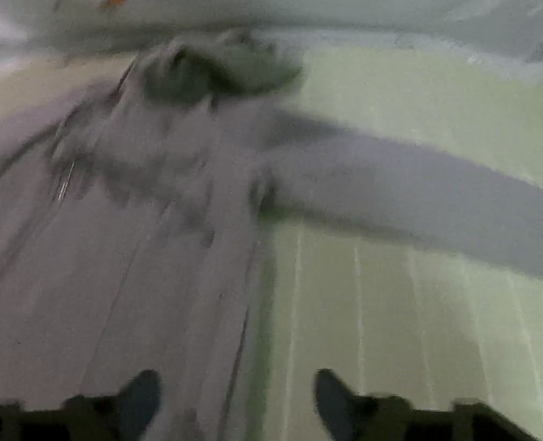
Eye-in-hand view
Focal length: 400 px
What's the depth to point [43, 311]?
20.8 cm

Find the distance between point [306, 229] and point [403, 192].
9.2 cm

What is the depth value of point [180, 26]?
54.4 cm

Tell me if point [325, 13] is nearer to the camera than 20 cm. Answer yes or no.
no

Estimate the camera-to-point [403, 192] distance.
30.1 cm

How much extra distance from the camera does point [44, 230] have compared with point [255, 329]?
5.6 cm

